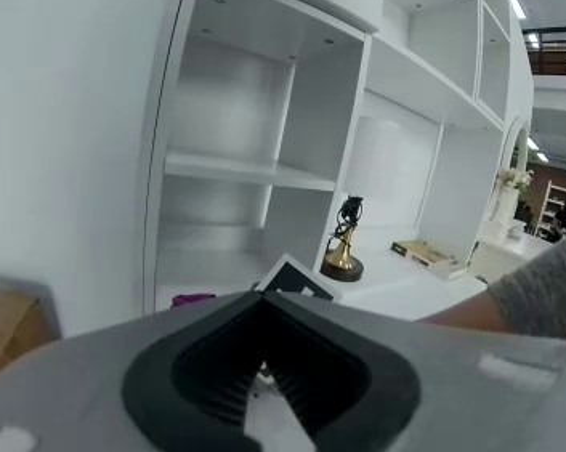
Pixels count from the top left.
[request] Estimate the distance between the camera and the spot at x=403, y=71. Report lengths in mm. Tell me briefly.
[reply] Maybe 410mm.
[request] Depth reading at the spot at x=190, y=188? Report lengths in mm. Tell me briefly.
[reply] 512mm from the camera.
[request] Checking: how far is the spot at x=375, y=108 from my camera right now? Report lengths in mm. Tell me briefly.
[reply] 651mm from the camera.
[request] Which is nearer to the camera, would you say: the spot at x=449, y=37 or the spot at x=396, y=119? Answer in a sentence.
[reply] The spot at x=449, y=37 is nearer.
